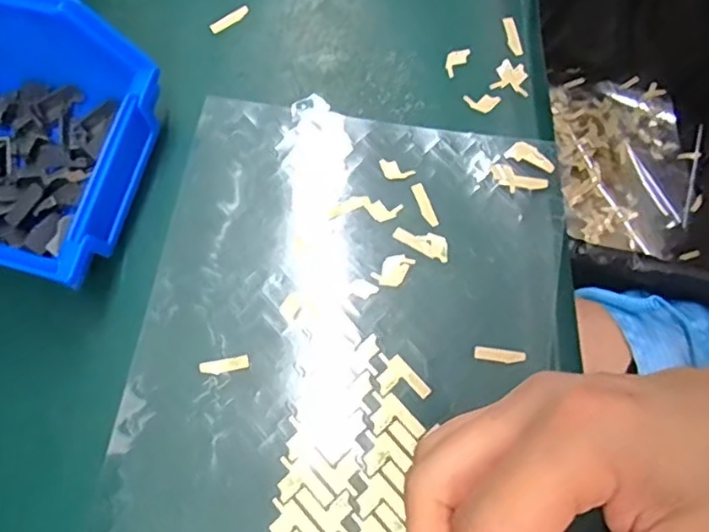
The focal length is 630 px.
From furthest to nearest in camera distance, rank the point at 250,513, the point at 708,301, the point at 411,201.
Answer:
1. the point at 708,301
2. the point at 411,201
3. the point at 250,513

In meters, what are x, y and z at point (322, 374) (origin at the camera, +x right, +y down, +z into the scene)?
(-0.014, 0.048, 0.277)

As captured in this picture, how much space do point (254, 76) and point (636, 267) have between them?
0.288 metres

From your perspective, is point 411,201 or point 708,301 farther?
point 708,301

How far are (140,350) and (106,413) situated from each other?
30mm

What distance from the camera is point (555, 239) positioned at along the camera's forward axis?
28.3cm

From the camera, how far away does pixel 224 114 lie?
31.1cm

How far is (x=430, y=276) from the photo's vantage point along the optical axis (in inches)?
11.29

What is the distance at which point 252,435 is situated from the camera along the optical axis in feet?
0.888

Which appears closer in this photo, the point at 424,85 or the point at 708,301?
the point at 424,85

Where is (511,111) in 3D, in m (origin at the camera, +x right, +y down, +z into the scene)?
(0.077, -0.076, 0.305)

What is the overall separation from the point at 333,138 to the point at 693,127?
52.7cm

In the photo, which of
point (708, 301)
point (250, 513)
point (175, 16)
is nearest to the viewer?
point (250, 513)

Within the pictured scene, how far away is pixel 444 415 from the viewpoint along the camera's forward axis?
0.272 meters

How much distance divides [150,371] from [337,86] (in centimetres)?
16.3

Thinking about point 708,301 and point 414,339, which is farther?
point 708,301

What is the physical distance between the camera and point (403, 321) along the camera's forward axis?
11.11 inches

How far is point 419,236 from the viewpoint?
0.955ft

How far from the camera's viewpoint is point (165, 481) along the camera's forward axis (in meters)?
0.270

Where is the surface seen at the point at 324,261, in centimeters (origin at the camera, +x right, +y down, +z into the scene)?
(-1.4, -0.2, 29.0)

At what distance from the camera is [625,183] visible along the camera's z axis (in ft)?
2.248

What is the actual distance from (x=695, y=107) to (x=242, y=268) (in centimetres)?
58.3

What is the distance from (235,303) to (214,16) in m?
0.154
